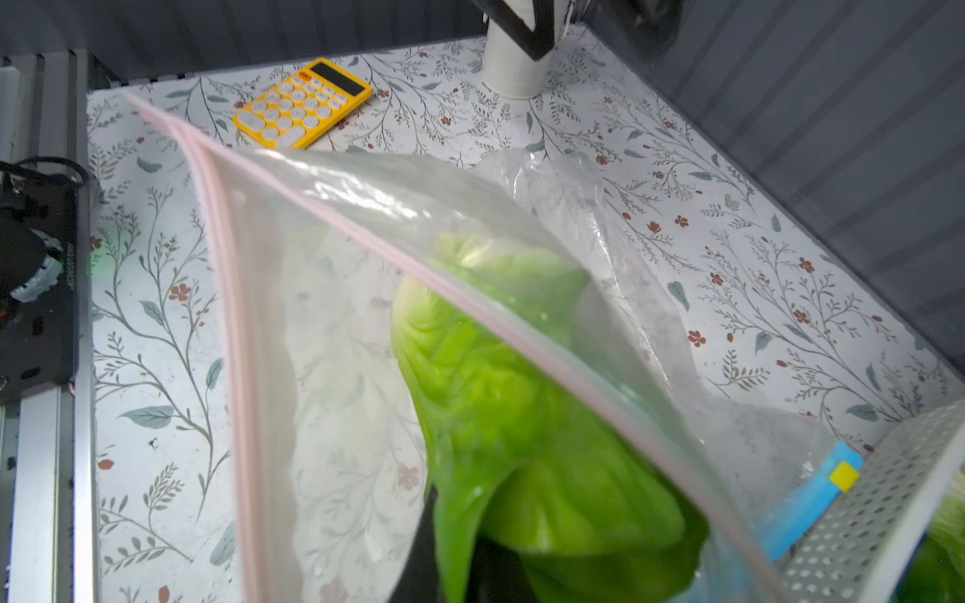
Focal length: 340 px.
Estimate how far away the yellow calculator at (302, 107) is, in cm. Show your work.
Actual size ≈ 13.7 cm
Edge pixels: (256, 140), (351, 74)
Apparent size = √((351 − 256)² + (140 − 74)²) = 116 px
Distance = focal length × actual size / apparent size = 340 × 13.7 / 116 = 40.2 cm
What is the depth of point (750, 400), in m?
0.301
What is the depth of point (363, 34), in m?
0.523
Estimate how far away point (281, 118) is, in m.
0.370
